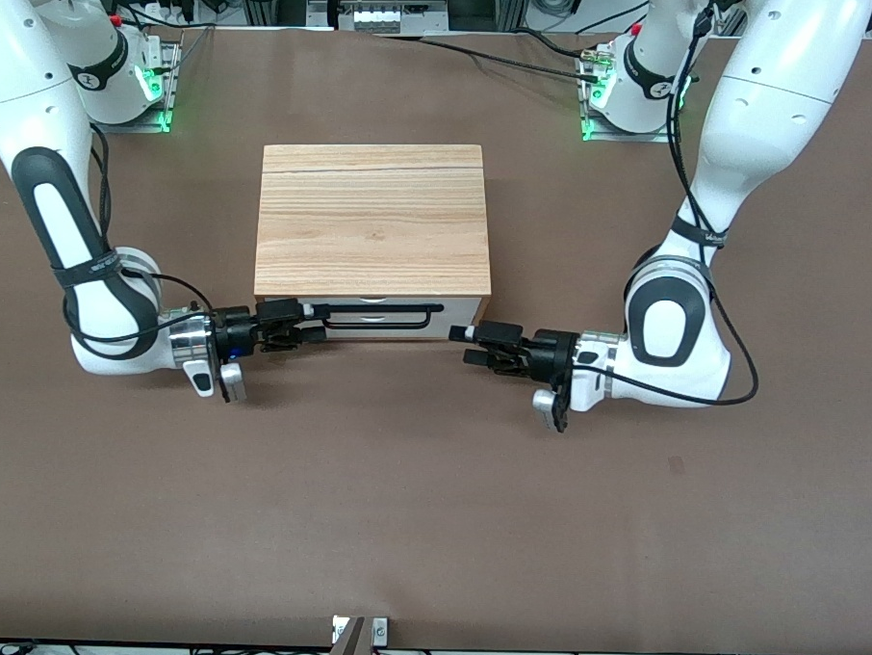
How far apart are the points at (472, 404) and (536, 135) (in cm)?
57.3
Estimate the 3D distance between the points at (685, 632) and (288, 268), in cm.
82.4
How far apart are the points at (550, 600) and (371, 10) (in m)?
2.002
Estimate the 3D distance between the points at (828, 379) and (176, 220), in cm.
121.3
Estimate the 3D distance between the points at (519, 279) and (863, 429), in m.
0.626
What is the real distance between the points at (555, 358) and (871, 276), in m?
0.765
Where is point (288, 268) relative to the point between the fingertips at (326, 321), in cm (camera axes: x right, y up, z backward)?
-5.5, 7.8, 2.1
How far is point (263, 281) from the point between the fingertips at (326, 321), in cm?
11.1
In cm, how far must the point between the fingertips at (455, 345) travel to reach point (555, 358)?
15.3
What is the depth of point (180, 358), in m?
0.879
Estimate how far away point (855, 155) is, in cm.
124.1
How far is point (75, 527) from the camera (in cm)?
101.6
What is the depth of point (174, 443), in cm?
106.1
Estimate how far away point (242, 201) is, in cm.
121.6
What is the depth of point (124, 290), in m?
0.736
